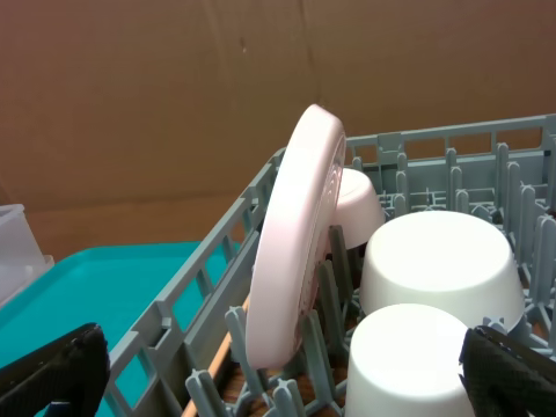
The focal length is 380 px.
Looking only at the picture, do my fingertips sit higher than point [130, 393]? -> Yes.
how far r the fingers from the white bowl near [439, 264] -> 7.1 in, roughly.
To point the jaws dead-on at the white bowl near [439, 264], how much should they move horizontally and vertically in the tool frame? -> Move 3.9 in to the right and 2.6 in down.
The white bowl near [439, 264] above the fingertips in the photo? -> Yes.
